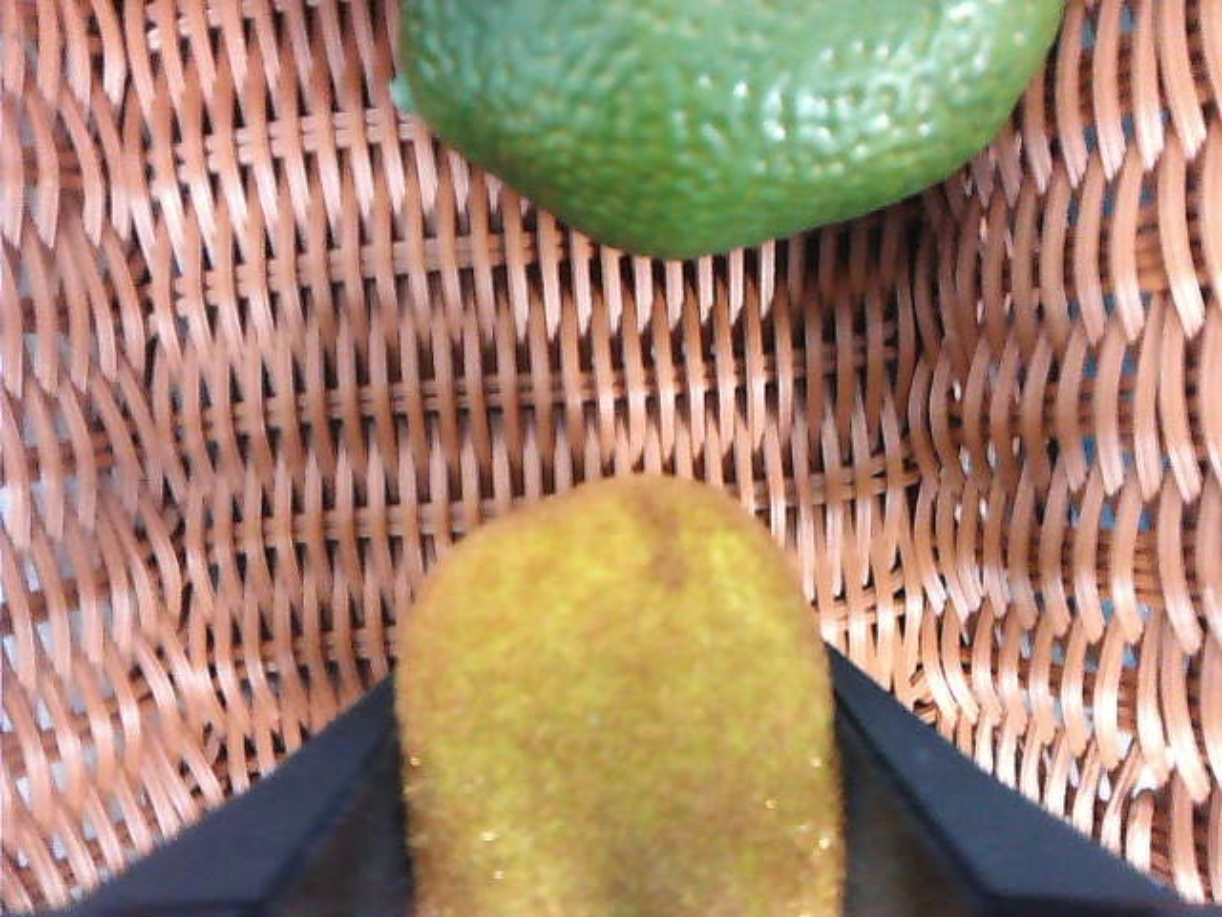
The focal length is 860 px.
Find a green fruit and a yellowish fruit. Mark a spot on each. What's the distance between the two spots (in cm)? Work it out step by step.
Green fruit: pixel (724, 94), depth ~ 10.0 cm
Yellowish fruit: pixel (611, 707), depth ~ 8.6 cm
Offset in the image plane ~ 6.8 cm
Depth offset = 10.0 - 8.6 = 1.4 cm
Total distance = sqrt(offset in the image plane**2 + depth offset**2) = sqrt(6.8**2 + 1.4**2) = 6.9 cm
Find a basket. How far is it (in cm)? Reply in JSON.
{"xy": [573, 383], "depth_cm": 15.1}
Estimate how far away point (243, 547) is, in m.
0.15
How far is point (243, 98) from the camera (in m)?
0.15
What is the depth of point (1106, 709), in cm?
12.3
